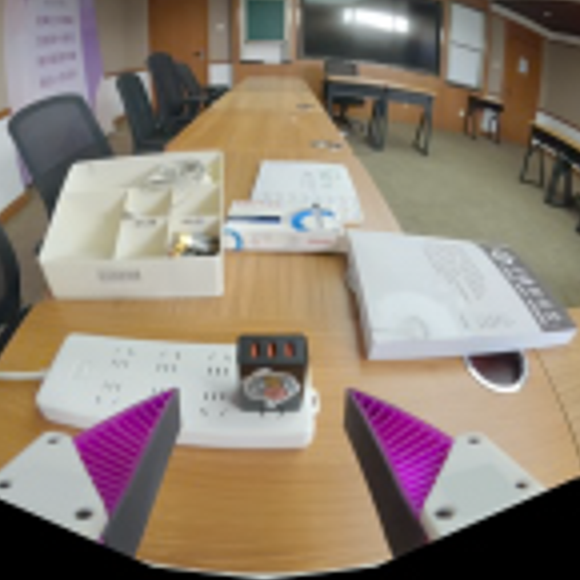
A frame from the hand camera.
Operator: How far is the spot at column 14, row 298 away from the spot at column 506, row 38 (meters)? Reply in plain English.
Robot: It's about 7.25 m.
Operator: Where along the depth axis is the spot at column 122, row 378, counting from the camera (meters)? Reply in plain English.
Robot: 0.25 m, roughly.
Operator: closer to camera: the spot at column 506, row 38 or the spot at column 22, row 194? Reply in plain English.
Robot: That would be the spot at column 22, row 194.
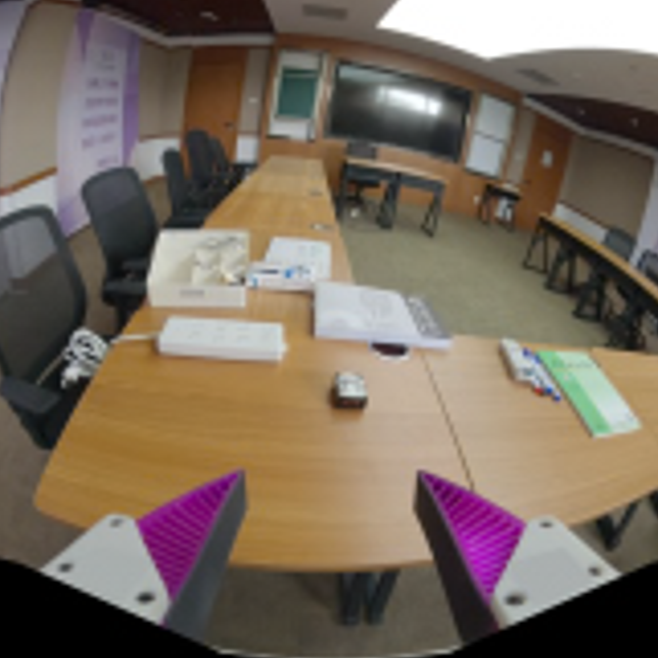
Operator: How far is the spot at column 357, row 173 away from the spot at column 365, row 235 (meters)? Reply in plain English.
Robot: It's about 0.73 m.
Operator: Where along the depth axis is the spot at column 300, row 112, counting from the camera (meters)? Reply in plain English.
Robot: 4.81 m, roughly.
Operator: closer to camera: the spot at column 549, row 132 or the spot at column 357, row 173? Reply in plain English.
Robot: That would be the spot at column 357, row 173.
